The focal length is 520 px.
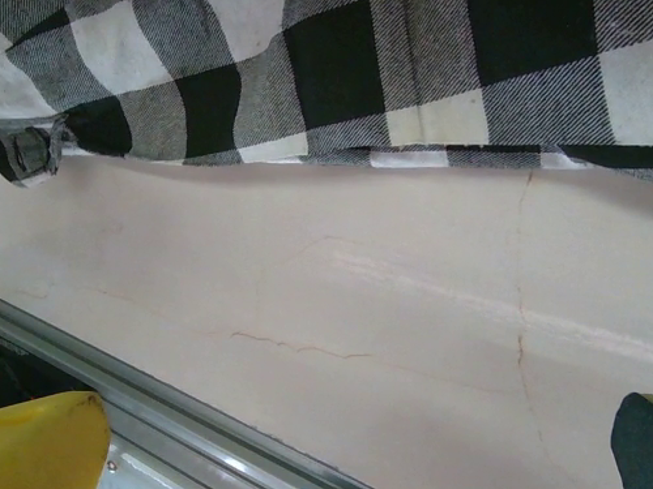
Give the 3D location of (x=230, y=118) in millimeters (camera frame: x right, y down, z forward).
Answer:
(-44, -59, 240)

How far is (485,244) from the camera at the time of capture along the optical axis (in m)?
0.216

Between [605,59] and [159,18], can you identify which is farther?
[159,18]

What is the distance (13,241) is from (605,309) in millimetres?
428

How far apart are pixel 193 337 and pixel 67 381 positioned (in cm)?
17.6

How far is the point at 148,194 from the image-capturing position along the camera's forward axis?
32.1 cm

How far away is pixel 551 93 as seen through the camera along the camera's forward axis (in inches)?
5.87

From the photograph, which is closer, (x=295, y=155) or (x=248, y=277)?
(x=295, y=155)

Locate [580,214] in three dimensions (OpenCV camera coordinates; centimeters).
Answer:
(9.8, -1.2, 19.1)

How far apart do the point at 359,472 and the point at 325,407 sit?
1.71 inches

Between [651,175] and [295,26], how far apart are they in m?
0.134

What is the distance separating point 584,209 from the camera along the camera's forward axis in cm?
19.0

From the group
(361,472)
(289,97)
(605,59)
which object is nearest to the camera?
(605,59)

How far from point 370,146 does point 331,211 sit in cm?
5.4

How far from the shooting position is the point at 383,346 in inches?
10.24

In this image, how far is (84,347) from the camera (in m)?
0.418

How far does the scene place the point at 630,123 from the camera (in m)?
0.139

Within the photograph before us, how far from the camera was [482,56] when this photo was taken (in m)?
0.158

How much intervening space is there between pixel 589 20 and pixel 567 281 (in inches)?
4.06

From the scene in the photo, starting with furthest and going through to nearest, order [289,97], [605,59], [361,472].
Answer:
1. [361,472]
2. [289,97]
3. [605,59]

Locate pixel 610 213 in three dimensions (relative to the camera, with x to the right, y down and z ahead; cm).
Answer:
(10.6, -1.2, 18.5)

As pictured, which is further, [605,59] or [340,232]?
[340,232]

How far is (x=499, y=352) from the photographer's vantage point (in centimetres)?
22.7
